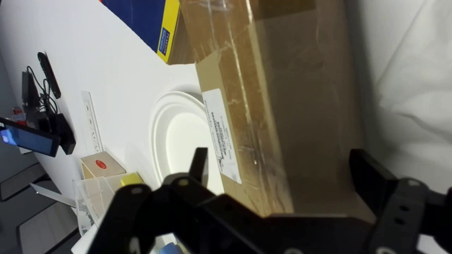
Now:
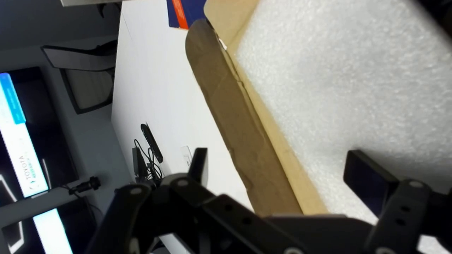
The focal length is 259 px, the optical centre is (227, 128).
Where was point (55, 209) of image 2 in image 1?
out of view
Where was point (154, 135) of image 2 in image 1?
[53, 68]
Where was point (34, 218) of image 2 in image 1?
out of view
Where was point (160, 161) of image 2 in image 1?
[57, 97]
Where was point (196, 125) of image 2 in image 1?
[100, 78]
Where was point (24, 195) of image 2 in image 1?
out of view
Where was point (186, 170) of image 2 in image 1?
[85, 114]
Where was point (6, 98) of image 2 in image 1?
out of view
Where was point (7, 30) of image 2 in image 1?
out of view
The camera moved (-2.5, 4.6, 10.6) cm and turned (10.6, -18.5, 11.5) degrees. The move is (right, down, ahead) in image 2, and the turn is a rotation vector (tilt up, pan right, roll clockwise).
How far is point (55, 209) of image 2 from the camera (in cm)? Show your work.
Same point in image 1: out of view, so can't triangulate
Depth by eye ≈ 261.3 cm
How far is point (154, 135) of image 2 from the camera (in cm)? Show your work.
Same point in image 1: (53, 68)
Lens distortion: small
Without the rotation = (53, 68) rotated by (-10.6, 18.5, -11.5) degrees = (154, 144)
Parallax in y = 144 − 135 = 9 px, too small to triangulate
Depth by eye ≈ 98.9 cm
